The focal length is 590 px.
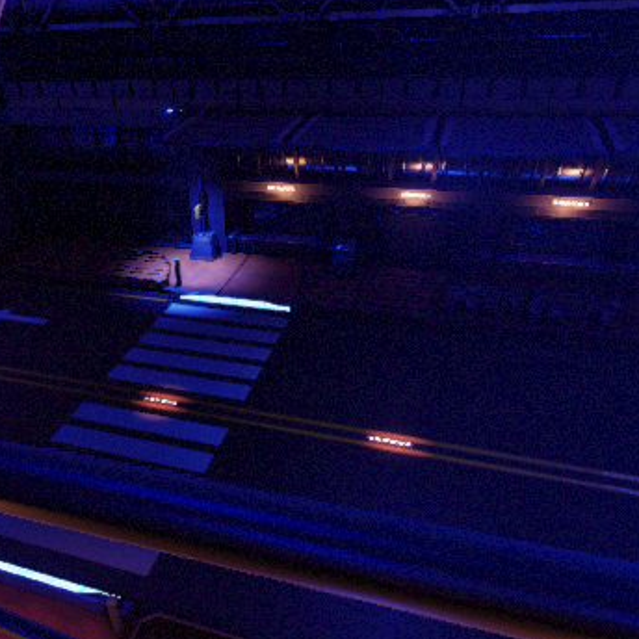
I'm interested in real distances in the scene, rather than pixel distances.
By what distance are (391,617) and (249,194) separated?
685 inches

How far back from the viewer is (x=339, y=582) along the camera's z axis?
0.59 meters

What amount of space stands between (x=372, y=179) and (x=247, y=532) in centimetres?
2388

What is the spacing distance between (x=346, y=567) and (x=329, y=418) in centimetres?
1586

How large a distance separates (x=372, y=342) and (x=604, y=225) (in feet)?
31.1

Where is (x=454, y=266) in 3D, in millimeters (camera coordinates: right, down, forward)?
(4894, -1863, 23929)

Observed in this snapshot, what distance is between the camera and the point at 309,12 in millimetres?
21112

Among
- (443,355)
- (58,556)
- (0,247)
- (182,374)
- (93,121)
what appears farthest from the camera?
(0,247)

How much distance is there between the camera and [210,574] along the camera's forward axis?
457 inches

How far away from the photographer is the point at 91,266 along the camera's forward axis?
24.3 m

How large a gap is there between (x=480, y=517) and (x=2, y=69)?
960 inches

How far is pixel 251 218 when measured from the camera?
25.3 metres

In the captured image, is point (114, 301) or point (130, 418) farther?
point (114, 301)

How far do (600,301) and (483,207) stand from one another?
5.04m

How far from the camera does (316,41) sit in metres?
21.1

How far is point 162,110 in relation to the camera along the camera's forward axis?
23.1 m

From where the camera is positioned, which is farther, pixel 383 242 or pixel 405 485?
pixel 383 242

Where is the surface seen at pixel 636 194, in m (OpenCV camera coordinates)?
(10.15, -3.94, 21.99)

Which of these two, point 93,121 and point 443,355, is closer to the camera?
point 443,355

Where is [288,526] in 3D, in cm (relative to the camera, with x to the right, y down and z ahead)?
(-3, 22, 61)

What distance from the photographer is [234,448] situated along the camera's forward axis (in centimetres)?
1502

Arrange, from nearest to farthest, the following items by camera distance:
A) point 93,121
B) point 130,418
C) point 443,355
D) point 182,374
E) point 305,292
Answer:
point 130,418
point 182,374
point 443,355
point 305,292
point 93,121

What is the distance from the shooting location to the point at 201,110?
22.9 meters
